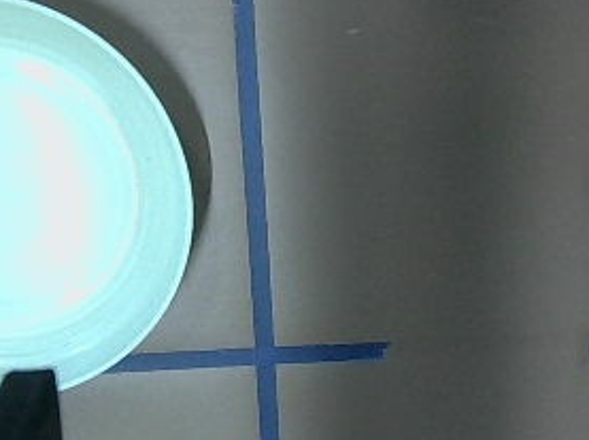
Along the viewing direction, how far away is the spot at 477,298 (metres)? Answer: 0.502 m
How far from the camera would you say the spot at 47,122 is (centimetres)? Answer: 46.5 cm
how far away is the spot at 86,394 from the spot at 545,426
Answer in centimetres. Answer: 23.9 cm
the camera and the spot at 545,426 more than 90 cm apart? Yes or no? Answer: no
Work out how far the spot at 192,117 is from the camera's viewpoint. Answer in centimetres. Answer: 47.0 cm
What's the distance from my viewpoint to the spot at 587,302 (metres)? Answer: 0.503 m
